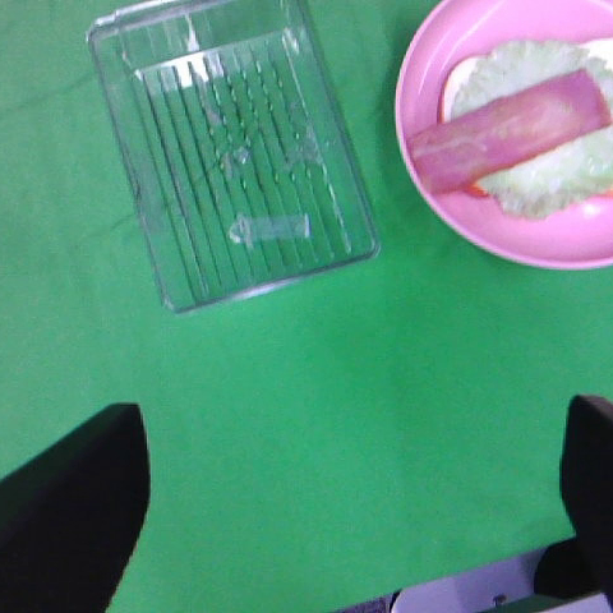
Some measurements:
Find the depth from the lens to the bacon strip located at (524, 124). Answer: 0.400 m.
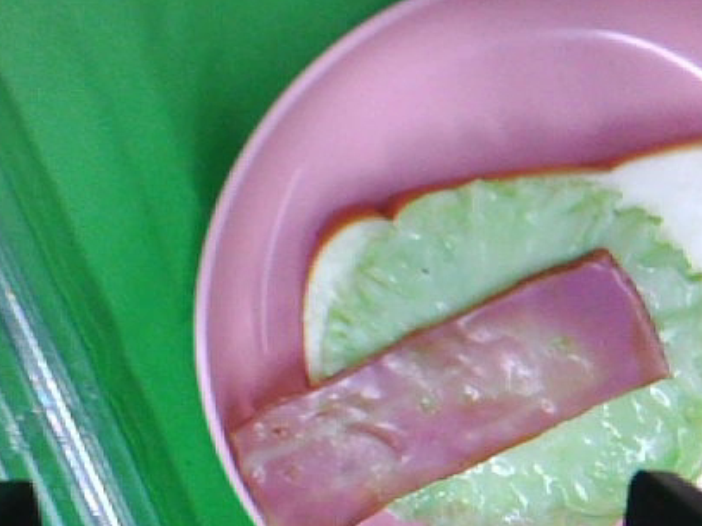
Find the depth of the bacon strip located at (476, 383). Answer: 0.245 m.
